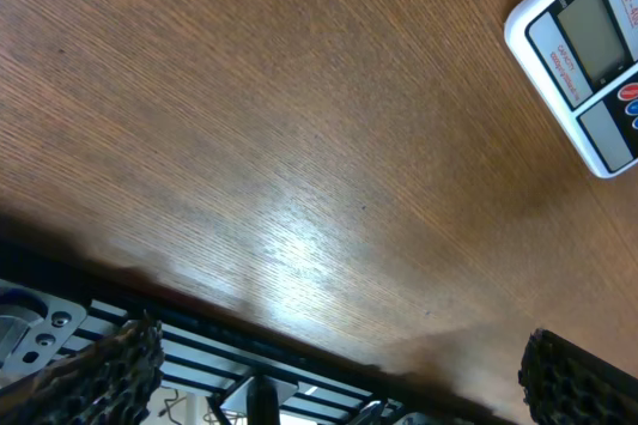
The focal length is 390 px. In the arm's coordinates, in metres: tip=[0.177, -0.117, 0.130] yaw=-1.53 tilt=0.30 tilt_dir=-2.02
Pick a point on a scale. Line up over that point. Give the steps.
Scale: pixel (624, 54)
Going straight down, the gripper lands at: (278, 127)
Gap right in the image ≈ 0.191 m
Gap up in the image ≈ 0.034 m
Image right, in the arm's axes = (cos(yaw), sin(yaw)) = (cos(-1.53), sin(-1.53)) = (0.041, -0.999)
Image up, in the arm's axes = (-sin(yaw), cos(yaw)) = (0.999, 0.041)
Move = gap right * image right + gap up * image up = 0.191 * (0.041, -0.999) + 0.034 * (0.999, 0.041) = (0.042, -0.189) m
Target = tip + move = (0.177, -0.117) + (0.042, -0.189) = (0.219, -0.306) m
Length of the move = sqrt(0.042^2 + (-0.189)^2) = 0.194 m
Already lined up (within 0.02 m)? 0.194 >= 0.02, so no
